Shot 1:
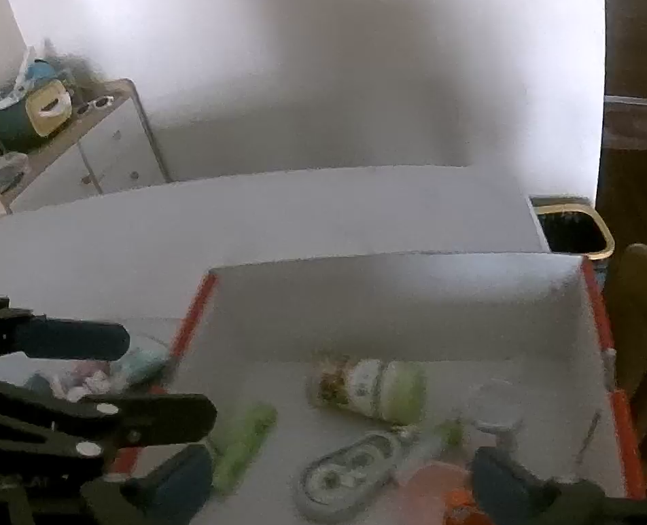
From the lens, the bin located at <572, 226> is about 46.6 in away.
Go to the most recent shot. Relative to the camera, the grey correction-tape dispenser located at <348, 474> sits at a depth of 12.2 in.
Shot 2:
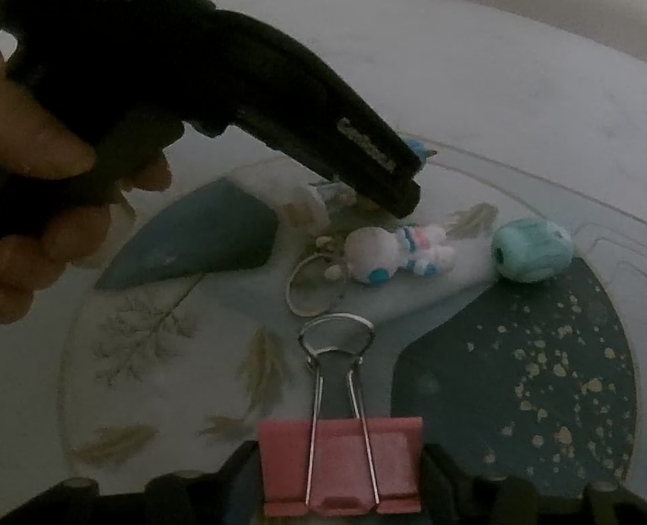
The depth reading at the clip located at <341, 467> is 5.2 in.
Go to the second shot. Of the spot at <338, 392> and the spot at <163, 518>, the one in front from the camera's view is the spot at <163, 518>.
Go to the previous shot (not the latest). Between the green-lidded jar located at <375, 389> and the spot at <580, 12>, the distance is 41.4 in.
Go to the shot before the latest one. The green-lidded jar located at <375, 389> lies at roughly 12.7 in from the camera.
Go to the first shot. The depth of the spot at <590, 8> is 36.7 in.
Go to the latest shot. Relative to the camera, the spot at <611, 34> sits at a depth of 33.9 in.
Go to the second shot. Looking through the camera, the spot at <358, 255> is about 7.6 in away.
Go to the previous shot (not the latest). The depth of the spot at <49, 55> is 48.3 in.
